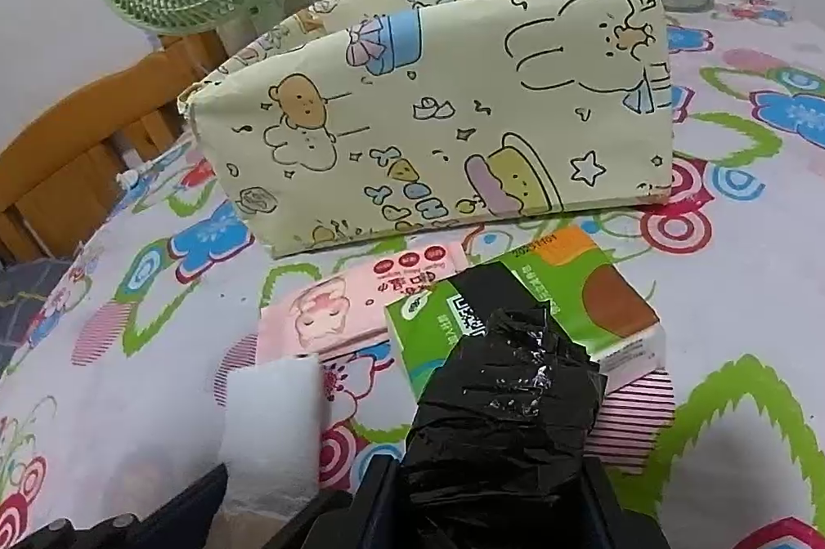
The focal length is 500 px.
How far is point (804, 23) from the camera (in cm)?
35.3
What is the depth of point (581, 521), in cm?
10.0
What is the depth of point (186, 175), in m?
0.383
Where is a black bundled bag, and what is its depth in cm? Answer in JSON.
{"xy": [486, 534], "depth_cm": 9.9}
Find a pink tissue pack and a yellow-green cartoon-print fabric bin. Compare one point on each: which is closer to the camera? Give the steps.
Pink tissue pack: pixel (336, 317), depth ≈ 18.7 cm
Yellow-green cartoon-print fabric bin: pixel (464, 91), depth ≈ 16.4 cm
Compare the depths: 16.4 < 18.7
Closer to the camera: yellow-green cartoon-print fabric bin
